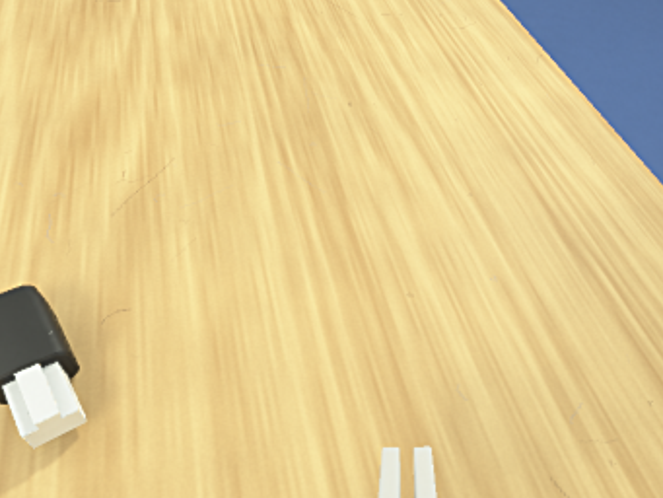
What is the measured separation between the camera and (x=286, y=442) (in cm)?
13.0

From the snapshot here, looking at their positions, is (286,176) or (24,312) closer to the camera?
(24,312)

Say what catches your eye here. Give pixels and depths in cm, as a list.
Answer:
- plug [26, 362]: 13.0 cm

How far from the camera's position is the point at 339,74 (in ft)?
0.808

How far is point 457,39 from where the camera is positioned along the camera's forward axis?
0.277 metres

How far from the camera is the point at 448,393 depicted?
140mm

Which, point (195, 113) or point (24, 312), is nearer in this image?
point (24, 312)

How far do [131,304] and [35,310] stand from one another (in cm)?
2.3

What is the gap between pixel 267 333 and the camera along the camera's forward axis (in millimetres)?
152

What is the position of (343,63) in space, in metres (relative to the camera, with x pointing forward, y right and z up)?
(0.253, 0.006, 0.085)

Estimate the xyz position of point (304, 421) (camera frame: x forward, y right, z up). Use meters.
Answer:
(0.134, -0.007, -0.044)

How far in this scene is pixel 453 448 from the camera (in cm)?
12.9

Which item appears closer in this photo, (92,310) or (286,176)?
(92,310)

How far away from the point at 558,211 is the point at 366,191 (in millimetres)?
73

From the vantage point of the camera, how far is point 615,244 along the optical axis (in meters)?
0.181

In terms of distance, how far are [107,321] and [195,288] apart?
0.96 inches

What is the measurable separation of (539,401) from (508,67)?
0.601ft

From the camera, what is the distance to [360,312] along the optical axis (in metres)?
0.158
